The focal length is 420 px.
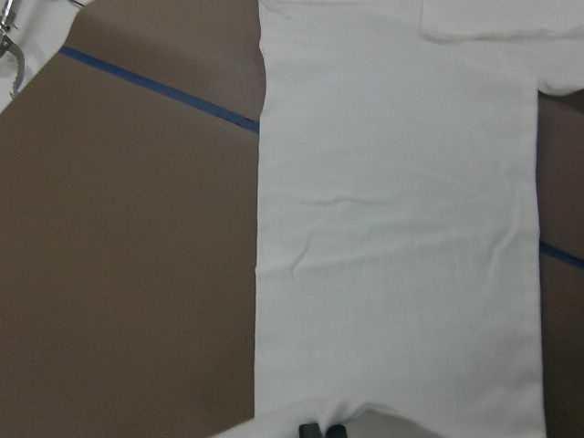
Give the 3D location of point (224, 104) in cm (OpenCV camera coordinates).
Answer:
(-6.2, -10.6, 38.4)

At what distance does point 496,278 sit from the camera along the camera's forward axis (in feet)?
0.882

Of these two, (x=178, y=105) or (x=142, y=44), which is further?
(x=142, y=44)

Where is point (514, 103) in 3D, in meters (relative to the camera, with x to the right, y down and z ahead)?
(0.167, -0.089, 0.319)

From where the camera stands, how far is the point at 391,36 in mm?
372

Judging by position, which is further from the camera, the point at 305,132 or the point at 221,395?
the point at 305,132

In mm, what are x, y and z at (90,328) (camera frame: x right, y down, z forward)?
(-150, 79, 316)

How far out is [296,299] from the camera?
0.291m

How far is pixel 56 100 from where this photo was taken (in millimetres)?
437

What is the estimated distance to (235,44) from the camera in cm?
41.4

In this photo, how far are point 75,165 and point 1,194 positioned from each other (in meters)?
0.077

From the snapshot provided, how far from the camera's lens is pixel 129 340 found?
0.305 meters

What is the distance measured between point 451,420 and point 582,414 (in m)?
0.069

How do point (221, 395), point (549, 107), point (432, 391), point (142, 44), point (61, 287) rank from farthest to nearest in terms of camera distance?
point (142, 44) → point (61, 287) → point (549, 107) → point (221, 395) → point (432, 391)

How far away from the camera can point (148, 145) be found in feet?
1.253

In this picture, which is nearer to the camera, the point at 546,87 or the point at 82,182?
the point at 546,87

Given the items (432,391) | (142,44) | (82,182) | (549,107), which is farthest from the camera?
(142,44)

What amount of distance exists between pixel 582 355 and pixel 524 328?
33mm

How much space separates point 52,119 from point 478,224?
1.332 feet

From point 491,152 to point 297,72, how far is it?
0.585 ft

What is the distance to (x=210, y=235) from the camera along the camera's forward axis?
328 mm

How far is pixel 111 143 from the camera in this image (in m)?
0.393

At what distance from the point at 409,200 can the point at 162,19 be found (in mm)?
336
